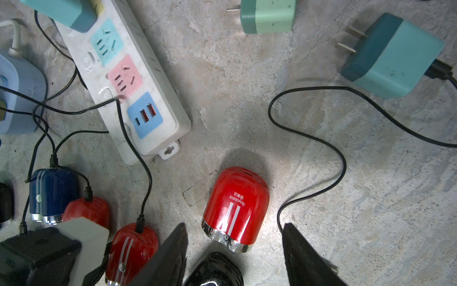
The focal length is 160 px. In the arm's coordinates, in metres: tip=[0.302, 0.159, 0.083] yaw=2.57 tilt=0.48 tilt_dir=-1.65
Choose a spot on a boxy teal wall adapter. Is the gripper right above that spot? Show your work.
Boxy teal wall adapter: pixel (265, 16)
Going straight down, the gripper lands at: (246, 199)
Offset right in the image: about 0.014 m
Offset up in the image: about 0.147 m
Image right, in the arm's axes = (cos(yaw), sin(yaw)) = (cos(2.57), sin(2.57)) = (-0.841, 0.541)
Image up, in the arm's axes = (-sin(yaw), cos(yaw)) = (-0.541, -0.841)
Move = offset right * image right + offset up * image up = 0.014 * (-0.841, 0.541) + 0.147 * (-0.541, -0.841) = (-0.091, -0.116) m
New position = tip + move = (0.302, 0.159) + (-0.091, -0.116) = (0.211, 0.043) m
Distance to move = sqrt((-0.091)^2 + (-0.116)^2) = 0.147 m
Lined up (within 0.02 m)? 0.147 >= 0.02, so no
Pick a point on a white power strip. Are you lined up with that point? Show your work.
White power strip: pixel (115, 58)
Going straight down, the gripper lands at: (246, 199)
Offset right in the image: about -0.140 m
Offset up in the image: about 0.127 m
Image right, in the arm's axes = (cos(yaw), sin(yaw)) = (cos(2.57), sin(2.57)) = (-0.841, 0.541)
Image up, in the arm's axes = (-sin(yaw), cos(yaw)) = (-0.541, -0.841)
Move = offset right * image right + offset up * image up = -0.140 * (-0.841, 0.541) + 0.127 * (-0.541, -0.841) = (0.049, -0.183) m
New position = tip + move = (0.302, 0.159) + (0.049, -0.183) = (0.351, -0.024) m
Distance to move = sqrt(0.049^2 + (-0.183)^2) = 0.189 m
Lined up (within 0.02 m)? 0.189 >= 0.02, so no
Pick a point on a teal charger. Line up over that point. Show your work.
Teal charger: pixel (395, 52)
Going straight down, the gripper lands at: (246, 199)
Offset right in the image: about 0.107 m
Offset up in the image: about 0.111 m
Image right, in the arm's axes = (cos(yaw), sin(yaw)) = (cos(2.57), sin(2.57)) = (-0.841, 0.541)
Image up, in the arm's axes = (-sin(yaw), cos(yaw)) = (-0.541, -0.841)
Move = offset right * image right + offset up * image up = 0.107 * (-0.841, 0.541) + 0.111 * (-0.541, -0.841) = (-0.150, -0.035) m
New position = tip + move = (0.302, 0.159) + (-0.150, -0.035) = (0.152, 0.124) m
Distance to move = sqrt((-0.150)^2 + (-0.035)^2) = 0.154 m
Lined up before the move (within 0.02 m)? 0.154 >= 0.02, so no
